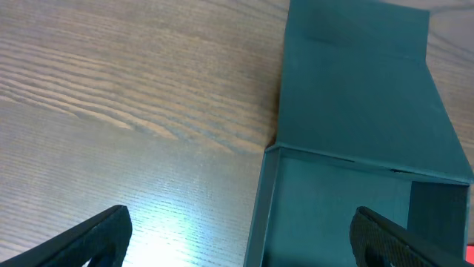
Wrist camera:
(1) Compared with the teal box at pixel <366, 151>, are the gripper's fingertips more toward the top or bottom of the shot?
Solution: bottom
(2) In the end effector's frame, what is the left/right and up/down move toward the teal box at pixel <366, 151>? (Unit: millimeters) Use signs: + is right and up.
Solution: [129, -50]
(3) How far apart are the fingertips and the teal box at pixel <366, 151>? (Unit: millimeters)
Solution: 196
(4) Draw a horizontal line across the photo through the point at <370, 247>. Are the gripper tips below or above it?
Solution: above
